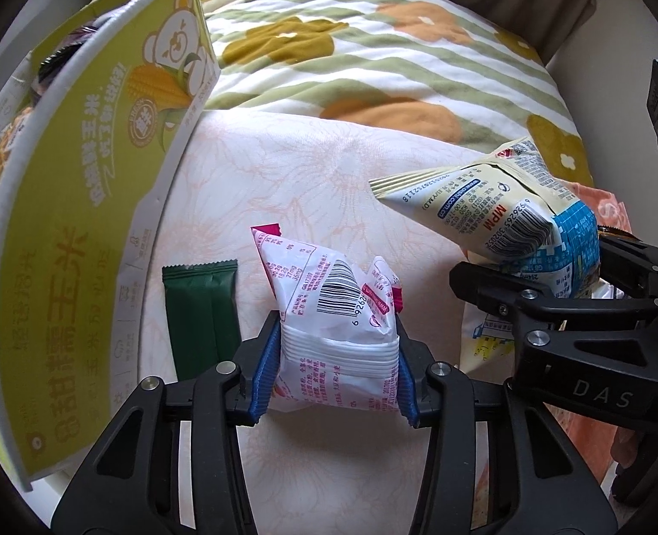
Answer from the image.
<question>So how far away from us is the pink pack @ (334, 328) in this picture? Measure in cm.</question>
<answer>The pink pack @ (334, 328) sits about 9.0 cm away.</answer>
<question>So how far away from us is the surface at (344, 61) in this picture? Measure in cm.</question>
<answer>The surface at (344, 61) sits about 41.1 cm away.</answer>
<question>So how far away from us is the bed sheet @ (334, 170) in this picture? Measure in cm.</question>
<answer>The bed sheet @ (334, 170) sits about 16.9 cm away.</answer>
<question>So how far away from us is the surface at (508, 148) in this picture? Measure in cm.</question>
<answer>The surface at (508, 148) sits about 10.8 cm away.</answer>
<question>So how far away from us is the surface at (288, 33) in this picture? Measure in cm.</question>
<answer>The surface at (288, 33) sits about 42.8 cm away.</answer>
